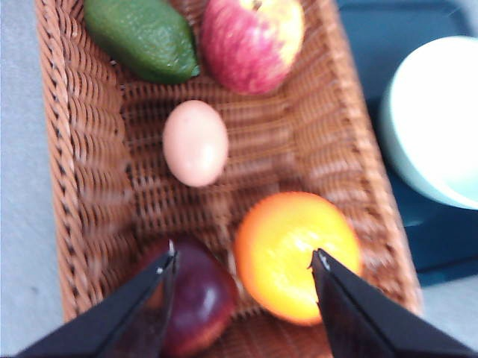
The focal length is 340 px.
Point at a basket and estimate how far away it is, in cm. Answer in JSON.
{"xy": [302, 136], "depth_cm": 26.7}
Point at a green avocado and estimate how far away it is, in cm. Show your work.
Pixel: (143, 33)
Opposite edges: (95, 42), (193, 42)
Apparent size = 193 - 95 = 98 px
Physical size: about 6.8 cm
Distance from the camera = focal length * physical size / apparent size = 340 * 6.8 / 98 = 23.6 cm
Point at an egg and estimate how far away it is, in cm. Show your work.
Pixel: (195, 134)
Opposite edges: (195, 100), (195, 186)
Apparent size = 186 - 100 = 86 px
Physical size: about 5.9 cm
Distance from the camera = focal length * physical size / apparent size = 340 * 5.9 / 86 = 23.3 cm
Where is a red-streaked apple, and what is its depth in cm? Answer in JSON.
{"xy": [251, 37], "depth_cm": 21.2}
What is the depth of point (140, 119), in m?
0.256
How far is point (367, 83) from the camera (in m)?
0.314
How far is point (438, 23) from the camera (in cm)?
34.7
